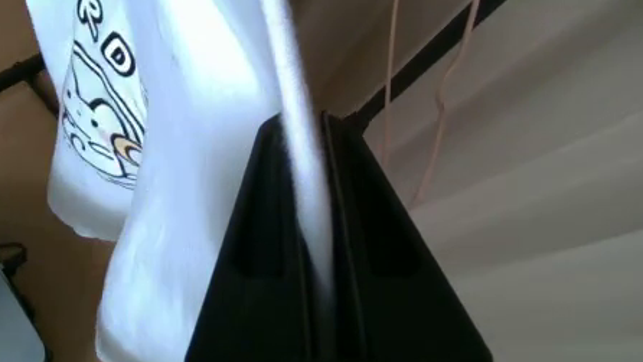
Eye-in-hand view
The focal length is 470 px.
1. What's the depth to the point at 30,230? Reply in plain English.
The camera is separated from the point at 30,230 by 107.5 centimeters.
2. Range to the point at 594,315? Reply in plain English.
The depth at the point at 594,315 is 81.4 centimeters.
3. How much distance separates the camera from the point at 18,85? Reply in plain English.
Along the camera's viewing axis, the point at 18,85 is 115.3 centimeters out.
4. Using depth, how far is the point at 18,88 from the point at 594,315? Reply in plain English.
A string stretched from the point at 18,88 to the point at 594,315 would measure 137.7 centimeters.
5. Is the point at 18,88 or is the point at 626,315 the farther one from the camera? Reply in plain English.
Given the point at 18,88 and the point at 626,315, the farther one from the lens is the point at 18,88.
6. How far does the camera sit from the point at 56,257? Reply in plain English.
The point at 56,257 lies at roughly 109.0 centimeters from the camera.
